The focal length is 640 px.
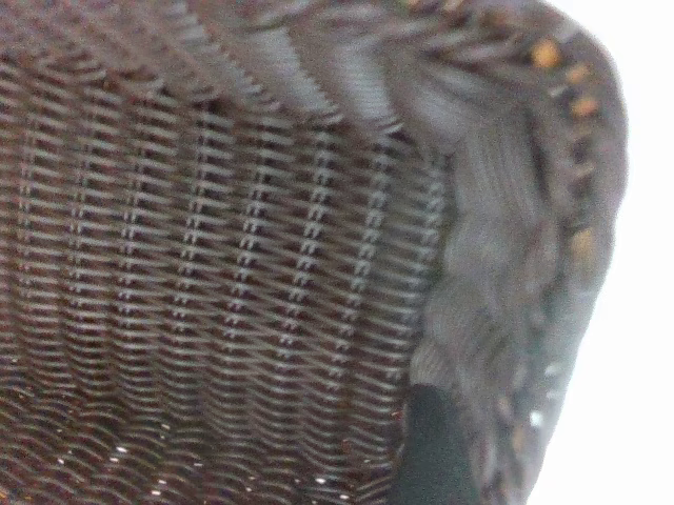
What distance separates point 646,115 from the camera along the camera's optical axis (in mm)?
242

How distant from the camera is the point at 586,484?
0.277m

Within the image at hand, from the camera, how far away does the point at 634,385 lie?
0.870ft

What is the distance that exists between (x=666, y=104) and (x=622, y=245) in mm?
55

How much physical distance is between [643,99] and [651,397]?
11.9 cm

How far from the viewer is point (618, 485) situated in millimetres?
274

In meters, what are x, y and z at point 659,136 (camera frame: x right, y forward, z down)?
(0.123, 0.243, -0.046)

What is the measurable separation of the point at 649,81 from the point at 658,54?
0.033 ft

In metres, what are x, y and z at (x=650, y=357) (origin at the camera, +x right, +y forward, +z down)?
(0.129, 0.261, 0.040)

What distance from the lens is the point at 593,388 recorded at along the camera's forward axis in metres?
0.269

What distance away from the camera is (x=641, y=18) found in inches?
9.26

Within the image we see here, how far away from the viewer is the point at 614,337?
263mm

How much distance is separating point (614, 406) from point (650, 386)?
0.016 metres

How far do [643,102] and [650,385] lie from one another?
0.372ft

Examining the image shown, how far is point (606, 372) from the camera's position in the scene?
0.875ft

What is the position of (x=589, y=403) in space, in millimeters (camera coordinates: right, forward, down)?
(108, 270, 61)

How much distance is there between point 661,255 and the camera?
252 mm
